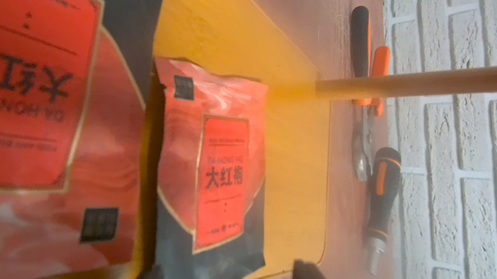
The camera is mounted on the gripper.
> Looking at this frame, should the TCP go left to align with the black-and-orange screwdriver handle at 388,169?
no
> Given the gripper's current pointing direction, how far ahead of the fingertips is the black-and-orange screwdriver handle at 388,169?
approx. 26.4 centimeters
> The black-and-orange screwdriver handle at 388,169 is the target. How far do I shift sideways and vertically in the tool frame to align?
20.0 centimeters to the right, 18.0 centimeters down
